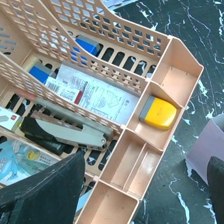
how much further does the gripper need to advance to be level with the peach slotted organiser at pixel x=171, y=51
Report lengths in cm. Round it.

28cm in the pointing direction.

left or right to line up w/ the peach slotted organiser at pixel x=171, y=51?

It's right for the peach slotted organiser at pixel x=171, y=51.

